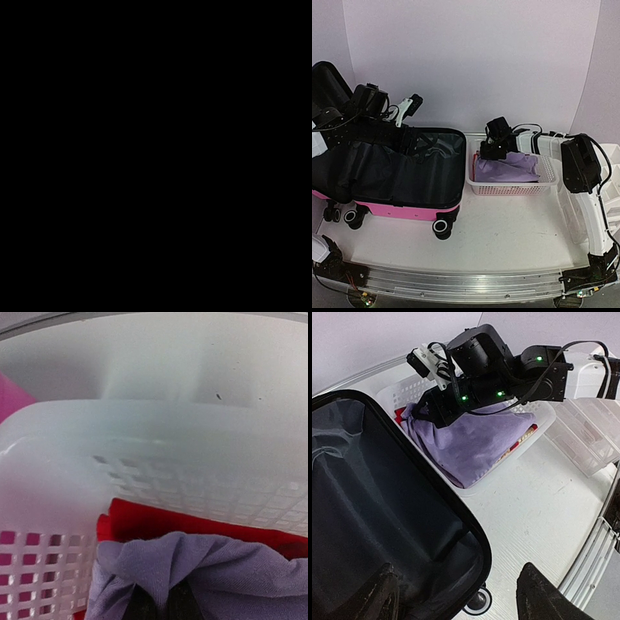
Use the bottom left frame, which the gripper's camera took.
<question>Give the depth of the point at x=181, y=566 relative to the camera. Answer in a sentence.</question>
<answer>The distance from the camera to the point at x=181, y=566 is 85 mm.</answer>
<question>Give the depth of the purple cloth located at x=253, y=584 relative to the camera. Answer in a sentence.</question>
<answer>The distance from the camera to the purple cloth located at x=253, y=584 is 88 mm.</answer>
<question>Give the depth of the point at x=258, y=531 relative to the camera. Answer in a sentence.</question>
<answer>The distance from the camera to the point at x=258, y=531 is 102 mm.</answer>
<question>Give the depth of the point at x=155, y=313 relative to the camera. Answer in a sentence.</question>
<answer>The distance from the camera to the point at x=155, y=313 is 204 mm.</answer>
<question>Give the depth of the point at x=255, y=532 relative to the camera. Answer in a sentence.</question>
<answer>The distance from the camera to the point at x=255, y=532 is 102 mm.</answer>
